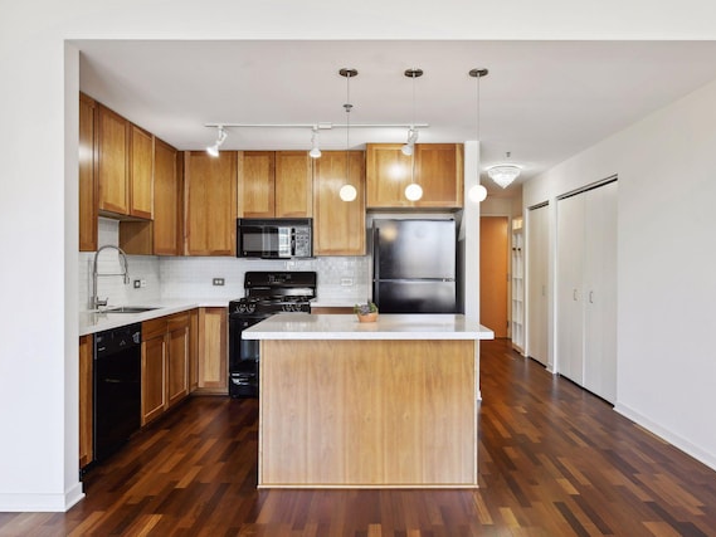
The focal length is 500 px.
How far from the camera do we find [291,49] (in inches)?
101

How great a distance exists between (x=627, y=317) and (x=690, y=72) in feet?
6.29

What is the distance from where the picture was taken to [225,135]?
3.79m

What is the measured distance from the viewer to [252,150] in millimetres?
4764

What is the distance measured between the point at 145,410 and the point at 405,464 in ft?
6.60

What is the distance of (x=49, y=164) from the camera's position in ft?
8.16

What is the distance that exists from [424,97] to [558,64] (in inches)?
34.0

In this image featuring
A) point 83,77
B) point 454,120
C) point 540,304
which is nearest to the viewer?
point 83,77

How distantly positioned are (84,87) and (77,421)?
6.55 ft

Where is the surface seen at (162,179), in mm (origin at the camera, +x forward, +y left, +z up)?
(4463, 1734, 796)

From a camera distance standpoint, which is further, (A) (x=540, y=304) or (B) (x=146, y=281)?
(A) (x=540, y=304)

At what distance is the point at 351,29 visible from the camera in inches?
95.5

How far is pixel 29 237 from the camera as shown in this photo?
249cm

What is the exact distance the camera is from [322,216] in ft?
15.6

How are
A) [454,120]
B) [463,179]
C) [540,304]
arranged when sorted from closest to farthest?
[454,120] → [463,179] → [540,304]

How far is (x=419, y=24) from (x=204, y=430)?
3.04m

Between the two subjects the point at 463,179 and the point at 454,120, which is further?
the point at 463,179

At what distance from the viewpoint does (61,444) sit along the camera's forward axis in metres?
2.48

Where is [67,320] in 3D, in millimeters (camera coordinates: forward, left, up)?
(2503, 1443, -256)

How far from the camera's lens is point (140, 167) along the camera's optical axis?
4.00 m

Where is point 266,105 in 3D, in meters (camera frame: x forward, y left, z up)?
(3.43, 0.63, 1.13)

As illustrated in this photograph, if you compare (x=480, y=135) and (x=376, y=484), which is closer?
(x=376, y=484)

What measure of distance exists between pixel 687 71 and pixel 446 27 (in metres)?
1.48
